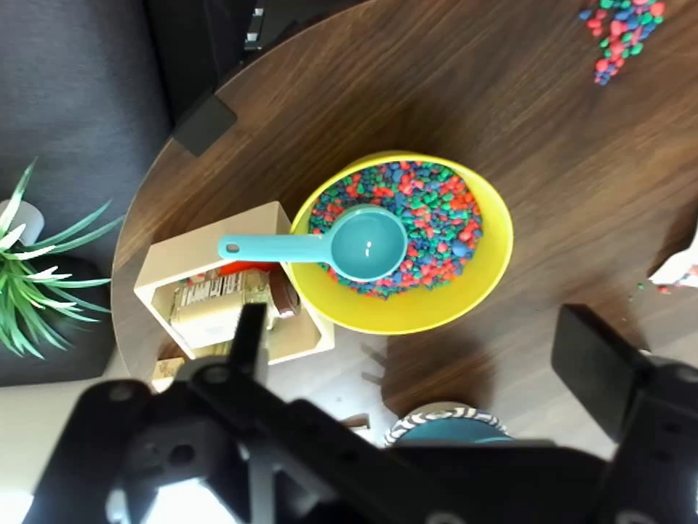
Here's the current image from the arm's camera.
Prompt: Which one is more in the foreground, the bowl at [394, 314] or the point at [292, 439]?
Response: The point at [292, 439]

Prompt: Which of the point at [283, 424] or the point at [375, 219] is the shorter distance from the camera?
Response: The point at [283, 424]

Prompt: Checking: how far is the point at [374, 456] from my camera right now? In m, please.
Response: 0.08 m

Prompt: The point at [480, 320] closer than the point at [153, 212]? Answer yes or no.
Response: No

